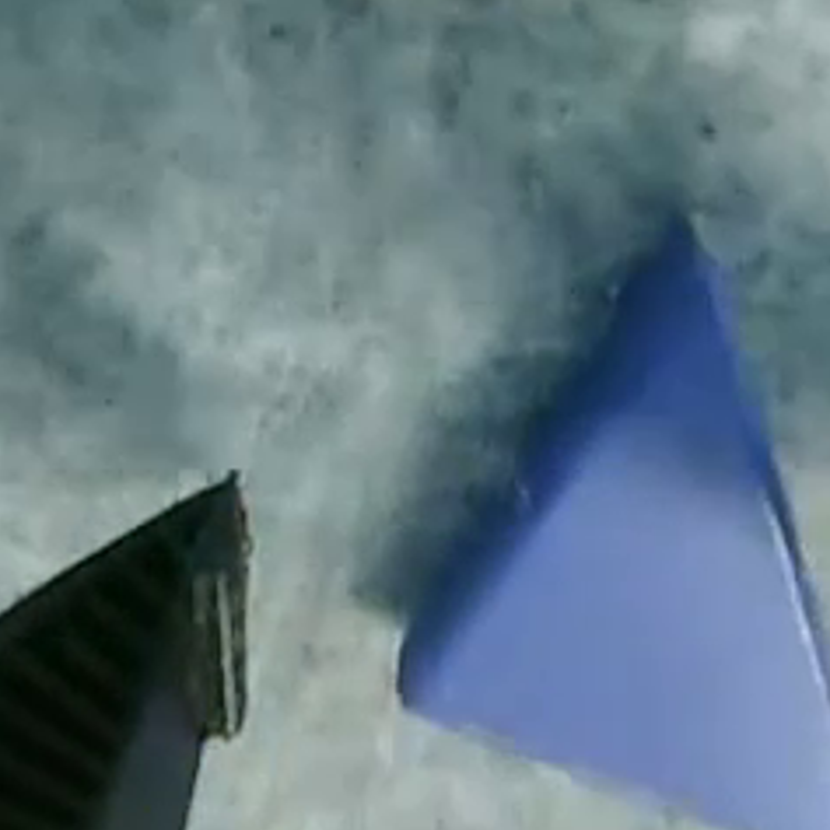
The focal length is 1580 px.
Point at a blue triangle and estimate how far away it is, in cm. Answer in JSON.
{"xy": [642, 597], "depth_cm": 12.1}
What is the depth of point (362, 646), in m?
0.14
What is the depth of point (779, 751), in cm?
12.6
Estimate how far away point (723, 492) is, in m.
0.12
